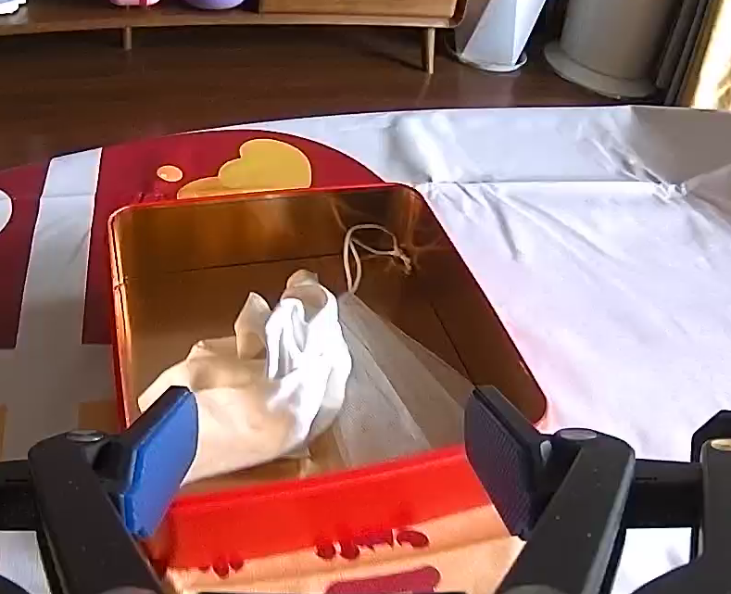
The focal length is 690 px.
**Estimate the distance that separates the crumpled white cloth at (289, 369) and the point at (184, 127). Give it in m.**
1.21 m

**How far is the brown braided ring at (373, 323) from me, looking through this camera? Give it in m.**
Not in frame

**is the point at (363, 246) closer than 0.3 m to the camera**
Nope

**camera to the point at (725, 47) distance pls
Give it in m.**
1.51 m

